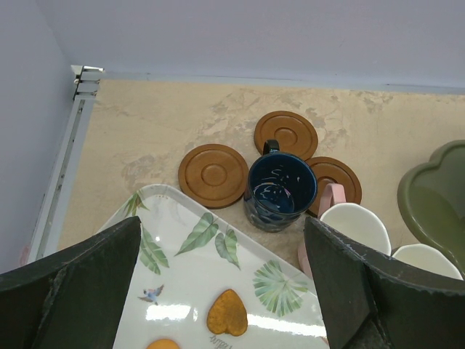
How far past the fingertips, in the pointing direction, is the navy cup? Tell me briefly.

Around 179 millimetres to go.

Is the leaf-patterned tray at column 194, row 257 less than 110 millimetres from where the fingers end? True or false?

False

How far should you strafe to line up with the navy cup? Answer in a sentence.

I'd say 73 millimetres right.

